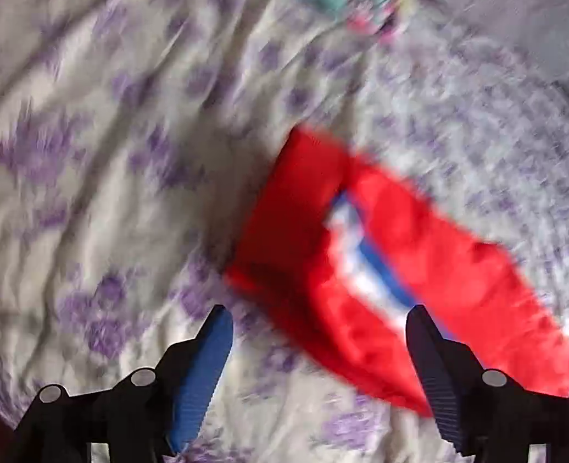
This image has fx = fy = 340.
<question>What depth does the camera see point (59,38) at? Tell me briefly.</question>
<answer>The depth of point (59,38) is 21.2 cm.</answer>
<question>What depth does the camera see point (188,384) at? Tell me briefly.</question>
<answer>The depth of point (188,384) is 7.6 cm.</answer>
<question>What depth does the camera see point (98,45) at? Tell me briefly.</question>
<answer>The depth of point (98,45) is 23.0 cm.</answer>
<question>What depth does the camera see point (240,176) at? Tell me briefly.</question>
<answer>The depth of point (240,176) is 23.3 cm.</answer>
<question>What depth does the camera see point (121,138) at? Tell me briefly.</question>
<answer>The depth of point (121,138) is 20.2 cm.</answer>
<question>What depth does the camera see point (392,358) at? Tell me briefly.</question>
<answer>The depth of point (392,358) is 19.7 cm.</answer>
